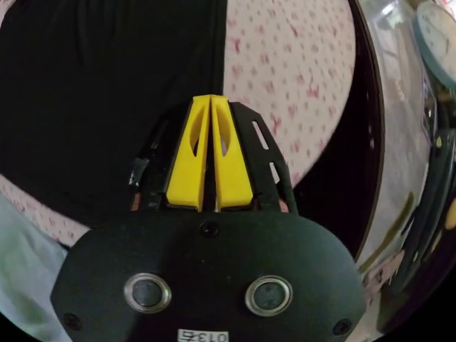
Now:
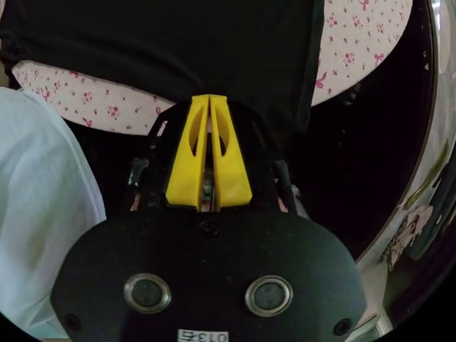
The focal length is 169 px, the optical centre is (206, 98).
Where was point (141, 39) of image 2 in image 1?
[75, 189]
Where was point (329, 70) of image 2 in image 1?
hidden
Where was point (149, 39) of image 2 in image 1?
[80, 190]
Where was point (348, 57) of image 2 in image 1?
hidden
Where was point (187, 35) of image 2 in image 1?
[104, 191]
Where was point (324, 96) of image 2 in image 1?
hidden
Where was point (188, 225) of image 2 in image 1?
on the gripper
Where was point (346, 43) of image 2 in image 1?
hidden
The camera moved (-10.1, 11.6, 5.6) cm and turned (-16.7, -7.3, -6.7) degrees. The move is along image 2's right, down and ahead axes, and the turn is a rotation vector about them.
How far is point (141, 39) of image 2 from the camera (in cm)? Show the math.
In image 1: (75, 189)
Lens distortion: too large to triangulate
Depth by eye ~ 17.6 cm
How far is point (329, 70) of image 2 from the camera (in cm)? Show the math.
In image 1: hidden, so can't triangulate
Depth by eye ~ 16.1 cm
